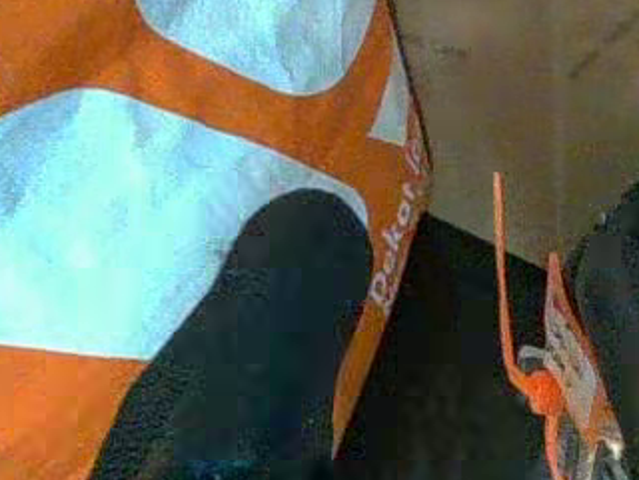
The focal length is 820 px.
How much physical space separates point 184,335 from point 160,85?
6.04 inches

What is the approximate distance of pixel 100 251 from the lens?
219 mm

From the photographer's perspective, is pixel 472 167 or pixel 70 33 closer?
pixel 70 33

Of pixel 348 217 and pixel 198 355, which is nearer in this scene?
pixel 198 355

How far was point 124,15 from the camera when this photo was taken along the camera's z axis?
0.20 m

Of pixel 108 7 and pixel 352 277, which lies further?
pixel 108 7

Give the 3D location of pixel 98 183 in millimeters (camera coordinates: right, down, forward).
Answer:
(-56, -15, 213)

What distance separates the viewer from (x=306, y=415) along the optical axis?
0.07m

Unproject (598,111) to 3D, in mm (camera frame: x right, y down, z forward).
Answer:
(130, -60, 367)

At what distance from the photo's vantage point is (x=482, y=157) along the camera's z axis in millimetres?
389

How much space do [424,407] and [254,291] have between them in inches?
12.16

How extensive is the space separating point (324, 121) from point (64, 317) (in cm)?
11.8

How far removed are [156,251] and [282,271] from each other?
153 millimetres

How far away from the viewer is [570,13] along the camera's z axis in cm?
31.1

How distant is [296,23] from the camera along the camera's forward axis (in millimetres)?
263

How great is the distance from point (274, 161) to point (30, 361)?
0.10m

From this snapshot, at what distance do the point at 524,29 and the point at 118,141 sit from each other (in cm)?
17.8

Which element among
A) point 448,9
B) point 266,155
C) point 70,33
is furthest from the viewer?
point 448,9

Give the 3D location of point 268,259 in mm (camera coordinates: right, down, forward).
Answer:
(-5, 2, 87)

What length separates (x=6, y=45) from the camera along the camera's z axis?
18.3cm

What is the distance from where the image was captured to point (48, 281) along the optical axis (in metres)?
0.21

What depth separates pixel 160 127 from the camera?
0.737ft

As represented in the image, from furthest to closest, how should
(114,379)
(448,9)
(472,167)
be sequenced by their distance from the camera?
(472,167)
(448,9)
(114,379)
